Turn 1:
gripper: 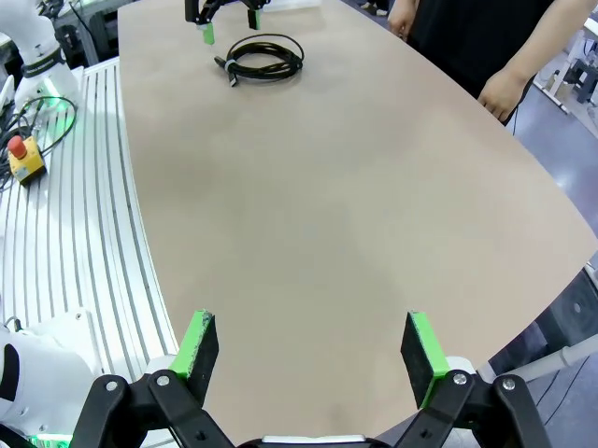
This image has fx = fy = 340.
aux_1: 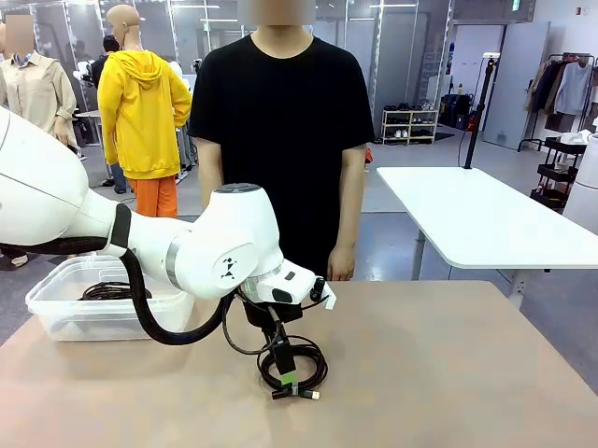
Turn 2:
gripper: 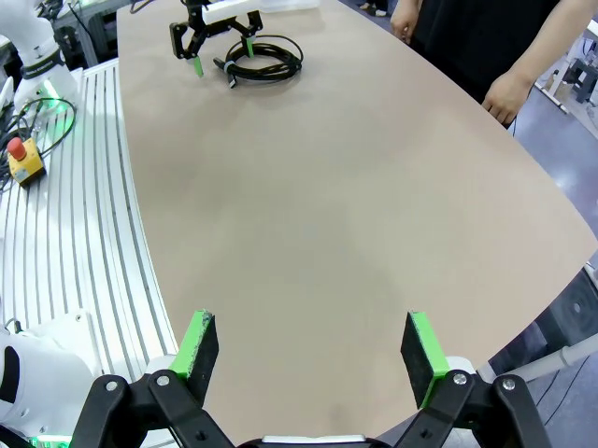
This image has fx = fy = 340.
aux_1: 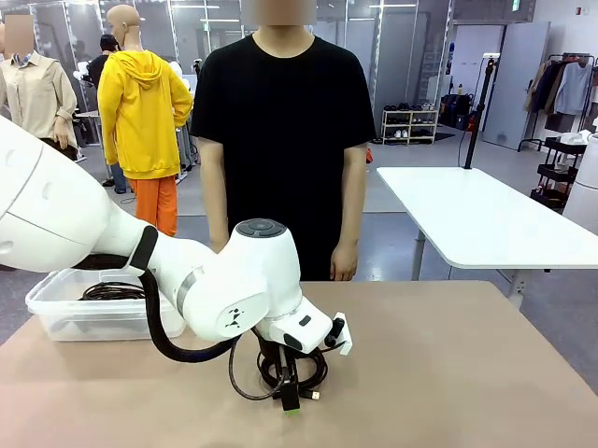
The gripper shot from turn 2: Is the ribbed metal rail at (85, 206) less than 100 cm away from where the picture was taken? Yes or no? Yes
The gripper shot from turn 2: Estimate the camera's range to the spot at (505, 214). Around 39.9 cm.
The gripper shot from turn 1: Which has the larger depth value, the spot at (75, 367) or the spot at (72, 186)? The spot at (72, 186) is more distant.
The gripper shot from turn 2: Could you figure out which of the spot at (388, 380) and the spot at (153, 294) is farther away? the spot at (153, 294)
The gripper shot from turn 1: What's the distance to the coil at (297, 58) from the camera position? The coil at (297, 58) sits about 54.1 cm away.
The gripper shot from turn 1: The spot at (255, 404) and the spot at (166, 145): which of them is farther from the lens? Looks like the spot at (166, 145).
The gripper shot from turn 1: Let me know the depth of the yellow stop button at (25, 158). Depth: 53.5 cm.
